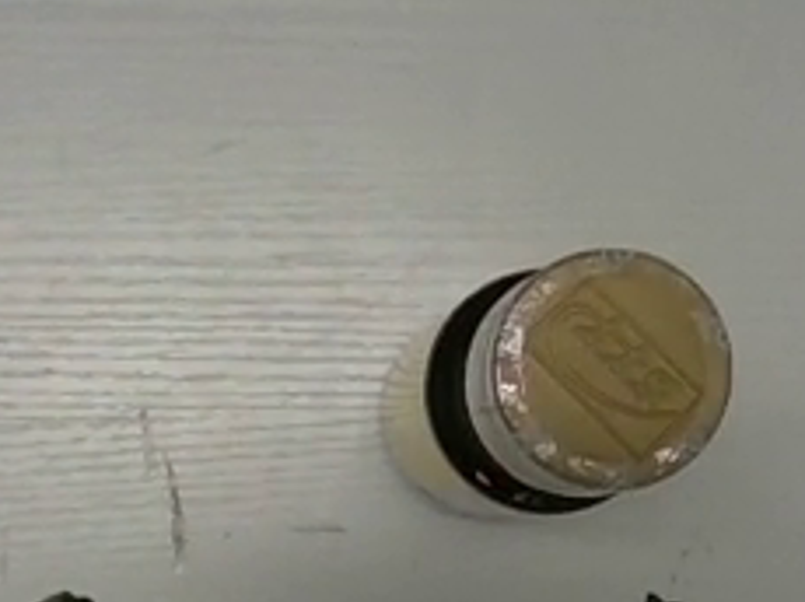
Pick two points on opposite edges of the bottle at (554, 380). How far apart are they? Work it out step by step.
Physical size ~ 2.8 cm
Edges: (519, 276), (596, 505)
Apparent size = sqrt((596 - 519)**2 + (505 - 276)**2) = 242 px
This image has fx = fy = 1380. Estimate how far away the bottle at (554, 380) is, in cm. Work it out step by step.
Distance from the camera = focal length * physical size / apparent size = 1380 * 2.8 / 242 = 16.0 cm
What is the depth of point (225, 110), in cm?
30.4
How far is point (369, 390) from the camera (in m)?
0.307
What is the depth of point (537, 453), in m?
0.159
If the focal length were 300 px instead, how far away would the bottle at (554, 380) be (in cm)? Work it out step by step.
Distance from the camera = focal length * physical size / apparent size = 300 * 2.8 / 242 = 3.5 cm
